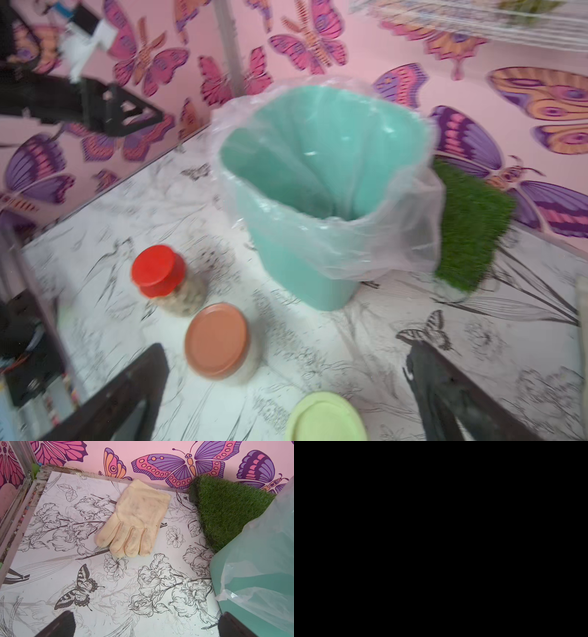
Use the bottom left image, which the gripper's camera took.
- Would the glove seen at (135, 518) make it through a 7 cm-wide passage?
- No
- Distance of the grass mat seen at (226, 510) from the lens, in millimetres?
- Approximately 459 mm
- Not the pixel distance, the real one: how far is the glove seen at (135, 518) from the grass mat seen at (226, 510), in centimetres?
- Approximately 28.7 cm
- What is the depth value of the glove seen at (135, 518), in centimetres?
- Approximately 39.6 cm
